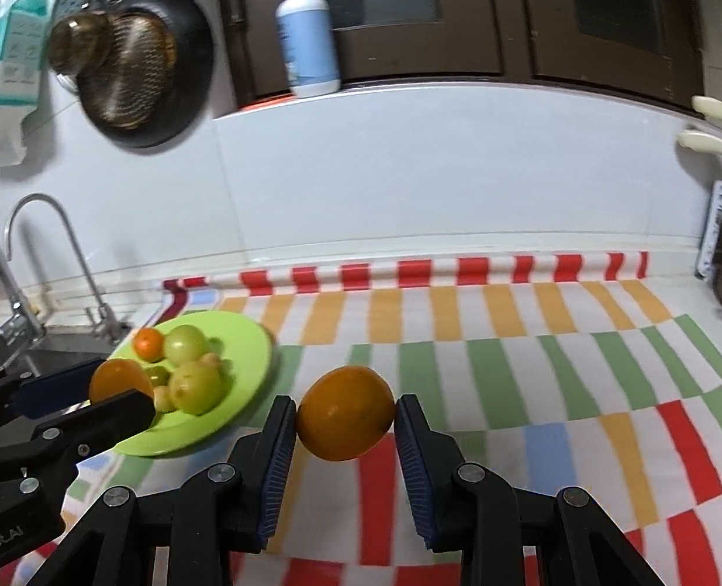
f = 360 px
the spot at (x=542, y=155) z distance from camera - 15 inches
the spot at (x=444, y=17) observed depth - 14 inches
camera depth of the spot at (x=280, y=108) - 15 inches
est. distance the spot at (x=444, y=17) to the spot at (x=542, y=155) - 9 inches
